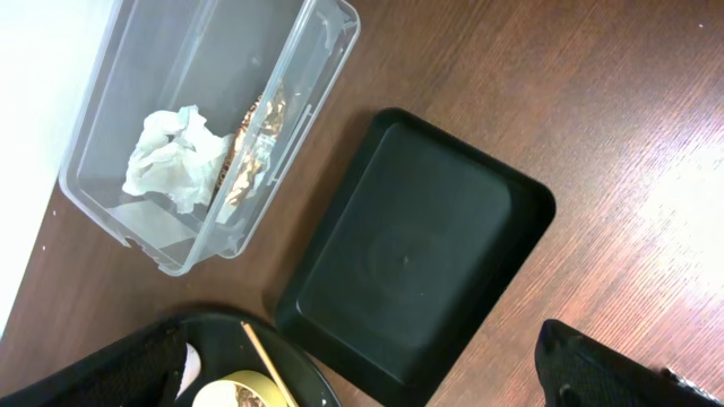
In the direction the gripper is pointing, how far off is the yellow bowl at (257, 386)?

~22.3 centimeters

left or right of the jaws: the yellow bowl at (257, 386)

Left

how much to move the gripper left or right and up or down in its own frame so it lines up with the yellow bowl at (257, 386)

11.9 centimeters to the left, then 29.7 centimeters down

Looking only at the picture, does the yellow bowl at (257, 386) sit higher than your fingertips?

No

